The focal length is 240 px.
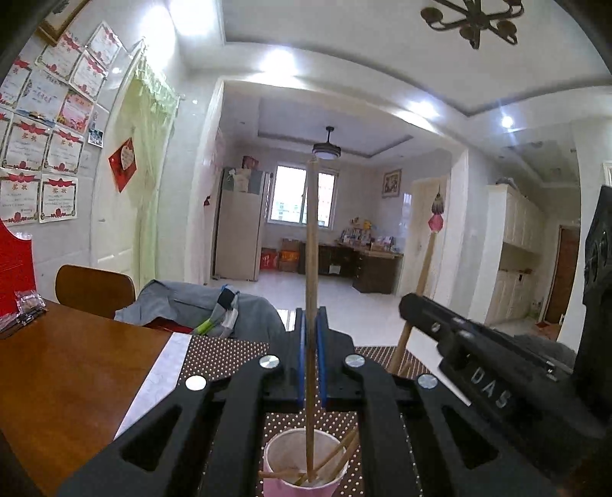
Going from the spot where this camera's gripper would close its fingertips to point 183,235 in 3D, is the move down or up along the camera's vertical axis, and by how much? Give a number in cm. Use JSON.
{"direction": "up", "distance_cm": 22.2}

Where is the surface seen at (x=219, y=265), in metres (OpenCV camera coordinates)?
(-1.395, 0.151, 3.525)

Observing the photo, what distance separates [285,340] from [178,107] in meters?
2.558

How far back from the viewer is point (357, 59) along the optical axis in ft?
5.282

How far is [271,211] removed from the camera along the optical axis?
4845 mm

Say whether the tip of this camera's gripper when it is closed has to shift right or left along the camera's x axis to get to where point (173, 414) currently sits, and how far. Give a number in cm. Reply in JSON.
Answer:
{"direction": "left", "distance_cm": 4.1}

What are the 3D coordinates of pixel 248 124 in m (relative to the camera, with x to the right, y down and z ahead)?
(-1.000, -2.186, 3.397)

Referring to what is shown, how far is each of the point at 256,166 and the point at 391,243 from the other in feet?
9.304

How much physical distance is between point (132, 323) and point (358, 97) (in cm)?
269.1

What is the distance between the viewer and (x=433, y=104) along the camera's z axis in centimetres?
193.7

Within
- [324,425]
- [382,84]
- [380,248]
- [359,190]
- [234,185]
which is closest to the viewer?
[324,425]

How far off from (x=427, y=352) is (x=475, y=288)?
1588mm

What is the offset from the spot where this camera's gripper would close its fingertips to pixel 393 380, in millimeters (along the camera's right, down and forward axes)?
(29, 8, -62)

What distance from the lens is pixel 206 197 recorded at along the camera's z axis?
2462mm

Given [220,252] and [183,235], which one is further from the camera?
[220,252]

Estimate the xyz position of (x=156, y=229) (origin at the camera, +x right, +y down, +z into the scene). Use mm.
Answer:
(-1427, -248, 1881)

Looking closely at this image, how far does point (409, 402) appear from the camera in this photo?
2.45 inches

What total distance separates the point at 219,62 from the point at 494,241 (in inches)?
156.52

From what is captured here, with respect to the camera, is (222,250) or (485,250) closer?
(485,250)

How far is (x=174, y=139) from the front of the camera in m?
1.800

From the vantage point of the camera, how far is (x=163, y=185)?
6.067 feet

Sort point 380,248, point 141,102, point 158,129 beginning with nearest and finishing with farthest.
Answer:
1. point 141,102
2. point 158,129
3. point 380,248

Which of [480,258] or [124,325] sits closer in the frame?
[124,325]

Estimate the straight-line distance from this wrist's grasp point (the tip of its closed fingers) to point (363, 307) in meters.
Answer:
3.234

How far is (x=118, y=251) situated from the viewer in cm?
138.4

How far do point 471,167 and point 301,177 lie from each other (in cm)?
337.5

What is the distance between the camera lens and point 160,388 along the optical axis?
313 millimetres
